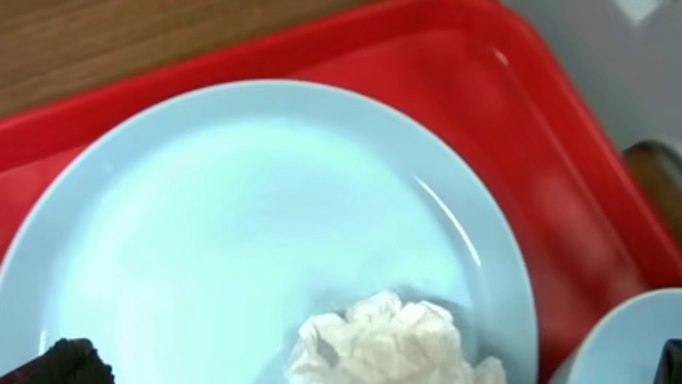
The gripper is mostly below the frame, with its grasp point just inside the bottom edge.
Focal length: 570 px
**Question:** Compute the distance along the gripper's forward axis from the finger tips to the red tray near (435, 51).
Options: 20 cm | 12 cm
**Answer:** 20 cm

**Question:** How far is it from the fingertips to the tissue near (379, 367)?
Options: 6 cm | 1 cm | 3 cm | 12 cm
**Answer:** 12 cm

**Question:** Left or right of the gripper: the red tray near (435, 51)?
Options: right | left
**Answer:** right

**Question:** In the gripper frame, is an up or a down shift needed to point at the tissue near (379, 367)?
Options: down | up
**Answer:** down

